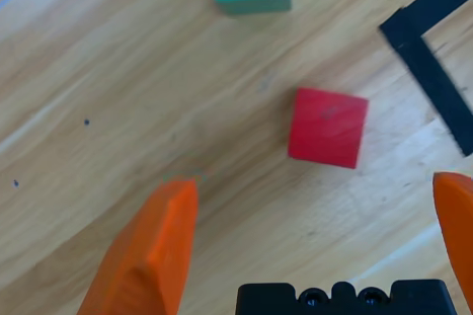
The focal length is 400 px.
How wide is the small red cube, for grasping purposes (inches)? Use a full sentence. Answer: Measured across, the small red cube comes to 1.5 in.
